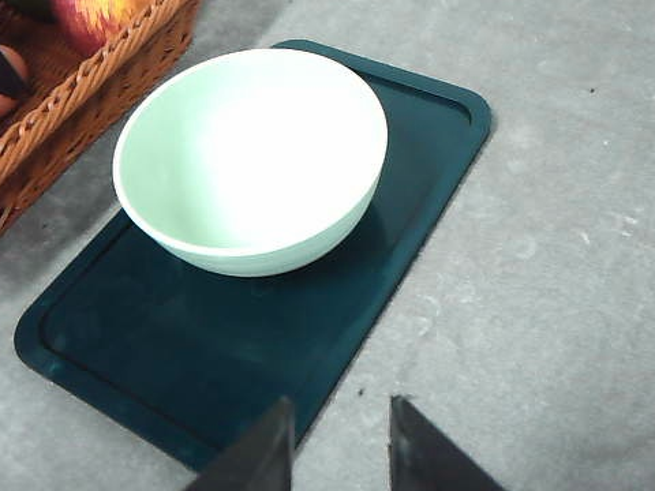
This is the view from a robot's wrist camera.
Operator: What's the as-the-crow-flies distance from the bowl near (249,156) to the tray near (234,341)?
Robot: 11.0 centimetres.
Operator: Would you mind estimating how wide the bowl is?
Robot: 13.0 centimetres.
